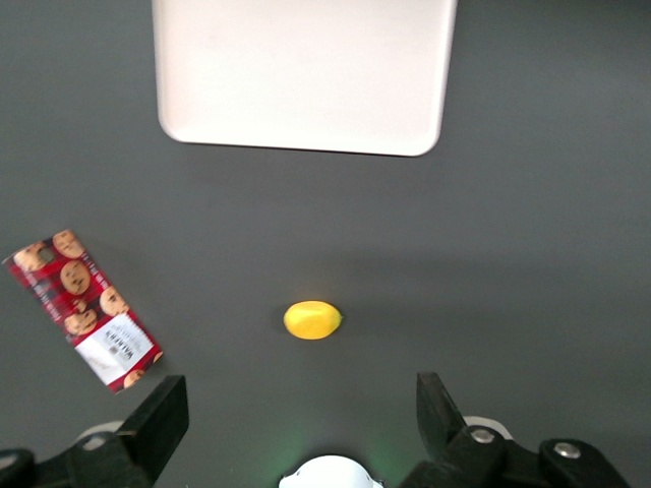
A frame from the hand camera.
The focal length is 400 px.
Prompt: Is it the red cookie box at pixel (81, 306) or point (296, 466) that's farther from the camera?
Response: point (296, 466)

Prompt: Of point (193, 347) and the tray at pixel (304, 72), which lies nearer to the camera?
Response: tray at pixel (304, 72)

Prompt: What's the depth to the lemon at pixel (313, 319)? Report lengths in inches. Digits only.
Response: 23

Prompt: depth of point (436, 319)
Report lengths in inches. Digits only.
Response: 24

